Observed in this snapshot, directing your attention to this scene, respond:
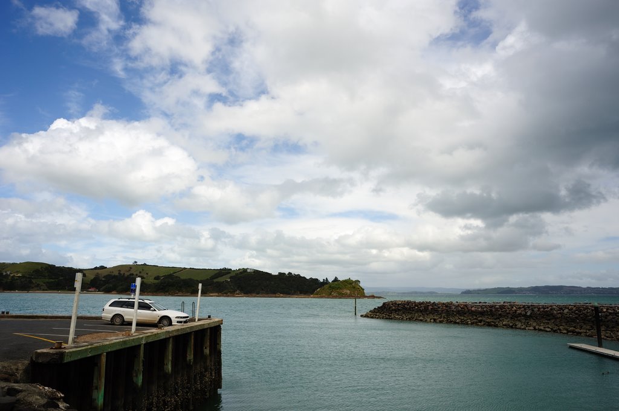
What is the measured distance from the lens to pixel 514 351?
40438mm

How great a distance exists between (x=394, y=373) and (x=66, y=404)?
23868mm

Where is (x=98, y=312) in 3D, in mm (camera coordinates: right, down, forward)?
(-36385, 18584, 76250)

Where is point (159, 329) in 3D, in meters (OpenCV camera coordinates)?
(-6.37, 5.28, 18.80)

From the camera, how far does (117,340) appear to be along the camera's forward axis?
47.0ft

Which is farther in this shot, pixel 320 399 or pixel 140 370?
pixel 320 399

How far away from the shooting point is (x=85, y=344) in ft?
43.3

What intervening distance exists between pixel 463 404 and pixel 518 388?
599 centimetres

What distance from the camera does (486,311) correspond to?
7056 cm

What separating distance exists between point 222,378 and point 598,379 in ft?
79.1

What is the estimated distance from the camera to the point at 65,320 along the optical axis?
28.0m

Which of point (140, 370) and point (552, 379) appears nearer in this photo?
point (140, 370)

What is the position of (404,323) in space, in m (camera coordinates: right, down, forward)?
(15.96, 19.89, 74.50)

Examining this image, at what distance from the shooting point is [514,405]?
74.5ft

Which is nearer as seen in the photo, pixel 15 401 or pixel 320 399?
pixel 15 401

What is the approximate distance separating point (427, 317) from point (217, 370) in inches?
2351

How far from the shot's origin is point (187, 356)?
20375 millimetres

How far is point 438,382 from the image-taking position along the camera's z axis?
2795 cm

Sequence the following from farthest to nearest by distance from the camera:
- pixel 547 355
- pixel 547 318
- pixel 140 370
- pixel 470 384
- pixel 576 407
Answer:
pixel 547 318 > pixel 547 355 > pixel 470 384 > pixel 576 407 > pixel 140 370

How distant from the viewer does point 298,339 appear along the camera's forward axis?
49.9 metres

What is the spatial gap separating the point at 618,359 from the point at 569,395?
1189 cm

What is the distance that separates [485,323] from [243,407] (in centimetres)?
5399

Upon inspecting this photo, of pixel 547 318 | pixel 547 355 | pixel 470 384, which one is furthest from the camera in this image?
pixel 547 318
